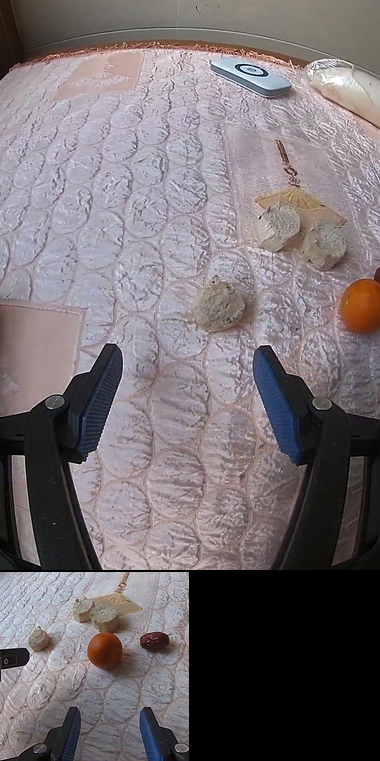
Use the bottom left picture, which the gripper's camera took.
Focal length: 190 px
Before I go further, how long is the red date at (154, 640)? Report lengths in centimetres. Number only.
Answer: 3.0
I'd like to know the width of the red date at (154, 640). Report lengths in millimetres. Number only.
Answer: 19
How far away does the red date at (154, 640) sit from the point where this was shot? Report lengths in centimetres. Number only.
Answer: 17.5
